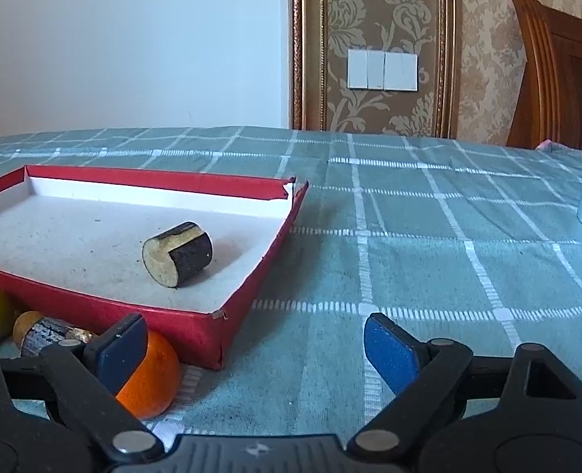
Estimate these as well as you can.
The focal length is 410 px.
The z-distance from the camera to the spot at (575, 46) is 901 millimetres.
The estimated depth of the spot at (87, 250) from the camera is 300 millimetres.
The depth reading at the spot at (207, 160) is 524 millimetres.
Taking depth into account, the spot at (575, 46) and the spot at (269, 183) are 1135 millimetres apart.
